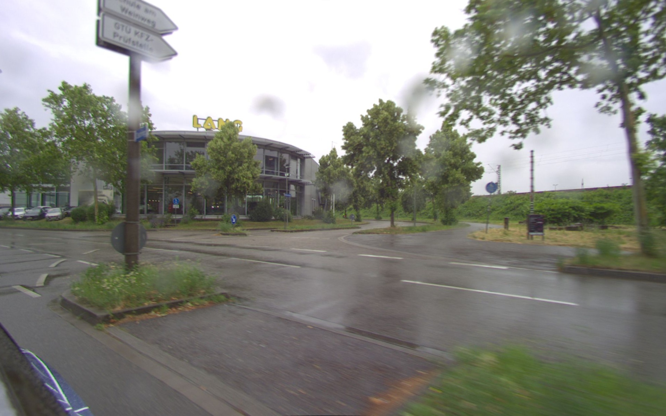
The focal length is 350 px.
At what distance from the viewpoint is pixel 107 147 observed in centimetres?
2629

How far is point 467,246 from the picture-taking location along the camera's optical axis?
13247mm

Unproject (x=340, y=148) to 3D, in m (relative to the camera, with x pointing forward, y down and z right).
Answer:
(24.00, -3.96, 0.84)

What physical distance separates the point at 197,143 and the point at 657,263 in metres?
39.9

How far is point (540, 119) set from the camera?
12.9 metres

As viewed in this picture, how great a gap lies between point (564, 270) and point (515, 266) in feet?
3.23

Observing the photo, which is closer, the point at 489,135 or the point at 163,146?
the point at 489,135

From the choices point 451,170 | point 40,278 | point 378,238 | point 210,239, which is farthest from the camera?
point 451,170

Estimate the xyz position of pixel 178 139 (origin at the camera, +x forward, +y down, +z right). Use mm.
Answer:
(39488, -7473, -17017)

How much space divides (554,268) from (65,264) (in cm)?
1282

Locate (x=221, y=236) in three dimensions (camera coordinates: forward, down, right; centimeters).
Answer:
(2069, 174, -636)

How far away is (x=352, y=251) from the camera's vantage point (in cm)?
1195

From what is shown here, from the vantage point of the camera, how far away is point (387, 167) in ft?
75.1

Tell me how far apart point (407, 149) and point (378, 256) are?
46.4 feet

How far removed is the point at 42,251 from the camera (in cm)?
1299

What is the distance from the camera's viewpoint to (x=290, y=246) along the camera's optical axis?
45.5ft

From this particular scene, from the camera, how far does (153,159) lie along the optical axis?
28921mm

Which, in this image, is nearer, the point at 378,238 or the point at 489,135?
the point at 489,135

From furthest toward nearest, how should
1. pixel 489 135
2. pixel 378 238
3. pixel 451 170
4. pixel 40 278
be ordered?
1. pixel 451 170
2. pixel 378 238
3. pixel 489 135
4. pixel 40 278

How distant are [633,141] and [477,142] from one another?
6136mm

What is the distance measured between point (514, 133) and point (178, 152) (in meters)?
45.2

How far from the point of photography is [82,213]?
3845cm

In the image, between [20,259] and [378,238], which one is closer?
[20,259]
